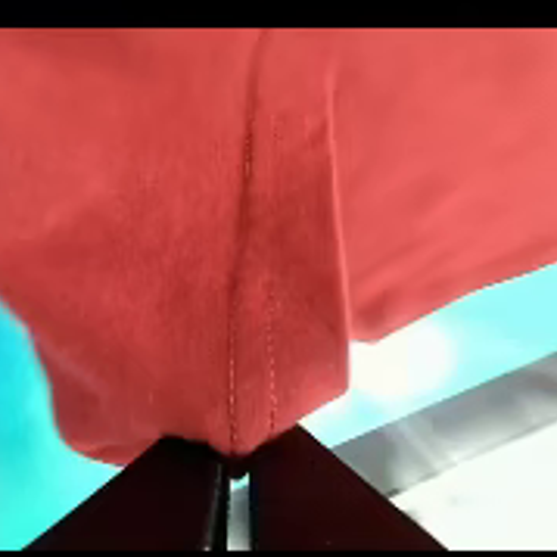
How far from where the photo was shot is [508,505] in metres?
0.39

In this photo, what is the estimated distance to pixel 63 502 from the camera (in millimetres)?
281

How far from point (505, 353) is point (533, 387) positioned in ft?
0.11

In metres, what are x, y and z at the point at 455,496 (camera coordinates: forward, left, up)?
(0.372, -0.088, -0.108)

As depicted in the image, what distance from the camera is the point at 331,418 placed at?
31.4 cm

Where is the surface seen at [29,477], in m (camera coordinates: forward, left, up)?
(0.270, 0.092, -0.074)

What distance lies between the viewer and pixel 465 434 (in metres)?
0.35

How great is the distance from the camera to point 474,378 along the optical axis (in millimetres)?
338

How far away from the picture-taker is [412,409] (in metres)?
0.33

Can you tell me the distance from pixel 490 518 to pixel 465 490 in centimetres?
3.2

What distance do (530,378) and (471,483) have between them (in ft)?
0.20

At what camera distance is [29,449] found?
0.866 ft

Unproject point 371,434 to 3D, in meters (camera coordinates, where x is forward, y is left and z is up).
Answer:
(0.329, -0.041, -0.068)

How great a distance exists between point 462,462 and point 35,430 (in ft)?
0.67

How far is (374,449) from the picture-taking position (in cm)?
33.5

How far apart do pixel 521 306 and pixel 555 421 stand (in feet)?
0.28

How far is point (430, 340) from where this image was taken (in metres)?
0.32
